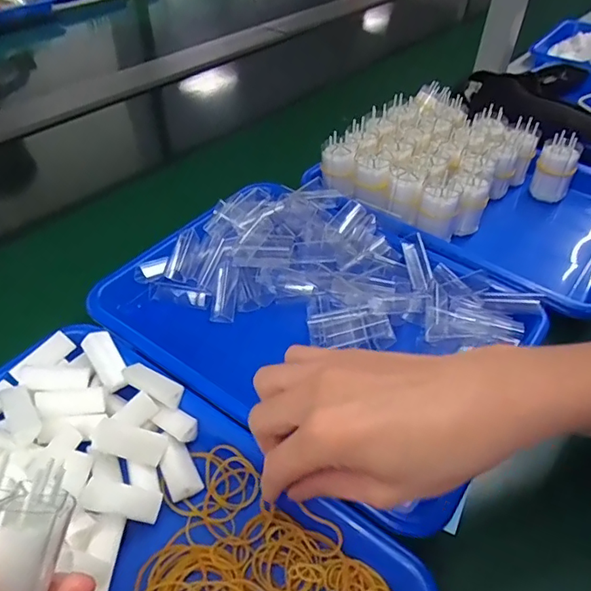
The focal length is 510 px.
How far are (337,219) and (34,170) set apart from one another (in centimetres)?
142.5

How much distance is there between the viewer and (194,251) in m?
0.482

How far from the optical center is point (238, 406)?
35.9 centimetres

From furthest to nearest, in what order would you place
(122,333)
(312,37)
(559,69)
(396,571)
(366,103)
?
(366,103) > (312,37) > (559,69) > (122,333) > (396,571)

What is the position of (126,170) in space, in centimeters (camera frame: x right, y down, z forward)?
(-56.8, -41.9, 169.5)

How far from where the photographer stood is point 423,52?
1068 millimetres

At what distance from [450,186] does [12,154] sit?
4.856 ft

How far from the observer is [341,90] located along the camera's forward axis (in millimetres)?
1209

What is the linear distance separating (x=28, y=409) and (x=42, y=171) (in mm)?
1493

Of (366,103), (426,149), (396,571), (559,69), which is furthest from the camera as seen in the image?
(366,103)

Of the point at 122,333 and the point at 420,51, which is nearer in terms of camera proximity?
the point at 122,333

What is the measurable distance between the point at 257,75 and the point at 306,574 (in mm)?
1187

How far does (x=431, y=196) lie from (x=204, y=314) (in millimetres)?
240

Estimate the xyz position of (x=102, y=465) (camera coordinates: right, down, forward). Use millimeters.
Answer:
(-125, 110, 331)

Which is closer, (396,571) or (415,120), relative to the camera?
(396,571)

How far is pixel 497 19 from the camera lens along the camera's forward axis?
80.7cm

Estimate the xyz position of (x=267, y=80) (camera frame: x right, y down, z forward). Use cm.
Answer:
(-6.9, -53.3, 125.3)

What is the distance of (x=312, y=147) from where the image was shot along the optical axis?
4.757 ft

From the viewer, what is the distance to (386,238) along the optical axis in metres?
0.492

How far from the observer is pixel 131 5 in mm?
1304

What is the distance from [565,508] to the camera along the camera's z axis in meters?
0.355

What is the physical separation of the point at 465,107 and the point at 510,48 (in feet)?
1.212

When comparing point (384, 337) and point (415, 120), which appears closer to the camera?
point (384, 337)
